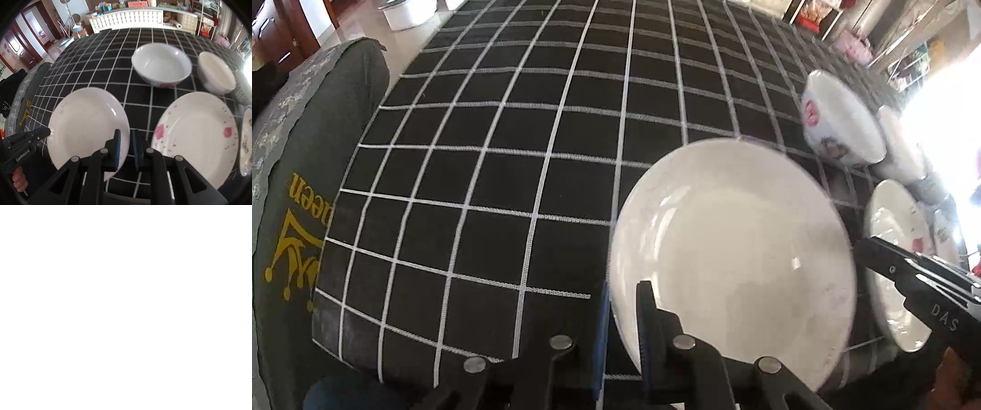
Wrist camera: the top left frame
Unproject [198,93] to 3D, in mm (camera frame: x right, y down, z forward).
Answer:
(123, -22, 128)

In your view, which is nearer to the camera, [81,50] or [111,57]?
[111,57]

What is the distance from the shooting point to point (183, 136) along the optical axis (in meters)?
0.134

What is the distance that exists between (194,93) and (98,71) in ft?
0.753

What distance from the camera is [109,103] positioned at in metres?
0.145

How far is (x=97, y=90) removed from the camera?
153 mm

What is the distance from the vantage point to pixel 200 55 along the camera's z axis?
0.462ft

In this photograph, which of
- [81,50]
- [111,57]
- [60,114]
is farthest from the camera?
[81,50]

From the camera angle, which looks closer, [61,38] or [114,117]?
[114,117]

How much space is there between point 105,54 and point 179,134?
293mm

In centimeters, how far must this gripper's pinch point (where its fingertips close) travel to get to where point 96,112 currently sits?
6.5

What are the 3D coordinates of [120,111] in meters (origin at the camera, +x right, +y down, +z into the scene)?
(-0.008, 0.007, 0.136)

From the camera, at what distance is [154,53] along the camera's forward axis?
0.180 m

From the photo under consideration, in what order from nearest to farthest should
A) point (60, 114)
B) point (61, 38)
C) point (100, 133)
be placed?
point (100, 133) < point (60, 114) < point (61, 38)

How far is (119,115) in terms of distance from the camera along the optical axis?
13.7cm

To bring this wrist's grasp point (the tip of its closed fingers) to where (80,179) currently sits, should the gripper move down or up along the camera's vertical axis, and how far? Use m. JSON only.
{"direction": "down", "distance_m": 0.020}

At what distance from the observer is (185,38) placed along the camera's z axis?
0.262 m

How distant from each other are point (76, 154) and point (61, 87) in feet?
0.682

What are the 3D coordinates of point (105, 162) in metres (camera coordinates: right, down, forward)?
(-0.016, 0.044, 0.067)

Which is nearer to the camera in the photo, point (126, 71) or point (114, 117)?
point (114, 117)

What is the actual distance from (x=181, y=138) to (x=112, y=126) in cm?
11.4

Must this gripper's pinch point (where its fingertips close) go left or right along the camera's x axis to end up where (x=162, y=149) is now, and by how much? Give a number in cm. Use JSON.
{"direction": "right", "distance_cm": 5.2}

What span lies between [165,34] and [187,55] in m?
0.153

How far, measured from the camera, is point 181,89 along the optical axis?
17.8 cm

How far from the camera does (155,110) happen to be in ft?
0.559

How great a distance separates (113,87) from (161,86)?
104 millimetres

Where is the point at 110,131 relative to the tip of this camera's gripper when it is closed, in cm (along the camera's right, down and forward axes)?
(-2.5, 0.2, 1.4)
